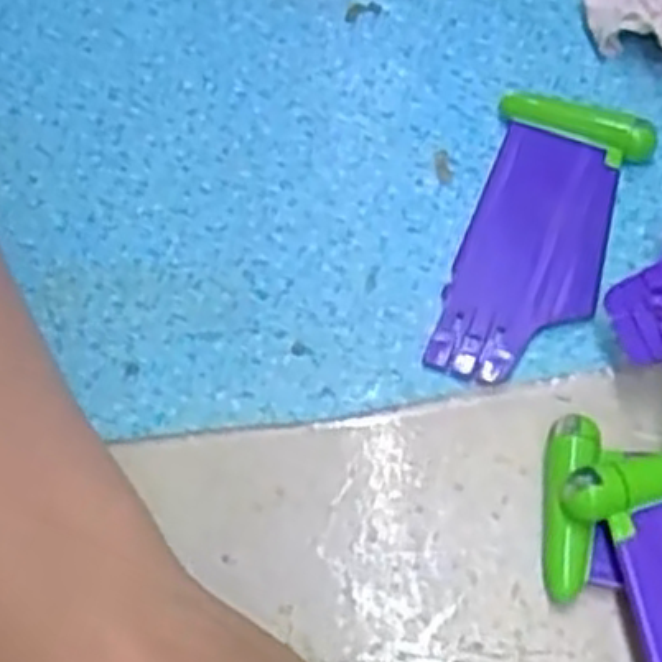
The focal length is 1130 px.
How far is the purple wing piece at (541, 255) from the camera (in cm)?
30.6
